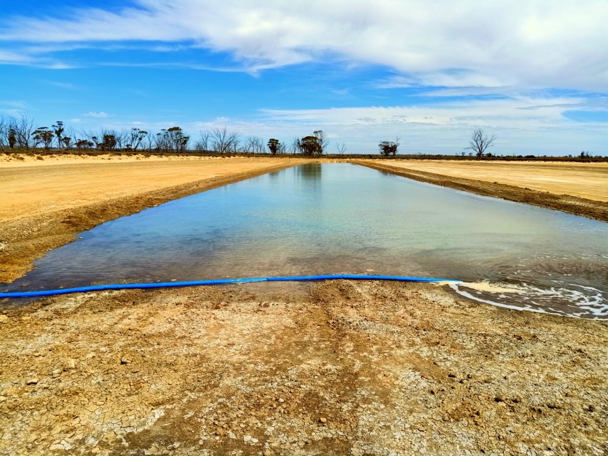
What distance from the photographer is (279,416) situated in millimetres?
2490

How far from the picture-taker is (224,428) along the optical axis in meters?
2.37

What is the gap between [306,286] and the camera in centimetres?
513

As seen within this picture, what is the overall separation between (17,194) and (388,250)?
12.7 metres

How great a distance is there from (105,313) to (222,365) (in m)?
1.83

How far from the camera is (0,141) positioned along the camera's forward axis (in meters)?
55.1

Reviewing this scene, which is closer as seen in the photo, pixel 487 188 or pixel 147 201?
pixel 147 201

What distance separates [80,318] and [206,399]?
7.09 ft

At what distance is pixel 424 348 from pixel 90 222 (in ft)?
29.2

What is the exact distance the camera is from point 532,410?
2.57 meters

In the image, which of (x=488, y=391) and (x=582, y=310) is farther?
(x=582, y=310)

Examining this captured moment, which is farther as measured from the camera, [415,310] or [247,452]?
[415,310]

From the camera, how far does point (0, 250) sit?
6.50 meters

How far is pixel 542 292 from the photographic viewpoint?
5047 millimetres

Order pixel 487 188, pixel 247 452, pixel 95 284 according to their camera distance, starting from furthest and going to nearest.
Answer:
pixel 487 188 → pixel 95 284 → pixel 247 452

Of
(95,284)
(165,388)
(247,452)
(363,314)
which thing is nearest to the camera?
(247,452)

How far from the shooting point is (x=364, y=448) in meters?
2.24

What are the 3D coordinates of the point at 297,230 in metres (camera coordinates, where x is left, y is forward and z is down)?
(0.16, 8.95, 0.05)

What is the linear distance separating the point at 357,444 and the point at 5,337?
336cm

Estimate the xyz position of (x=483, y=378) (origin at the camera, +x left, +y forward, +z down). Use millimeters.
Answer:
(-1382, 2938, 1161)

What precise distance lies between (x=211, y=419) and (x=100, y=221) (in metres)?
8.87

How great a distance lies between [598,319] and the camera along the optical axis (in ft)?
13.8

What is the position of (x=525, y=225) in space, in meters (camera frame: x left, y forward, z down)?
(-5.74, 9.86, -0.06)
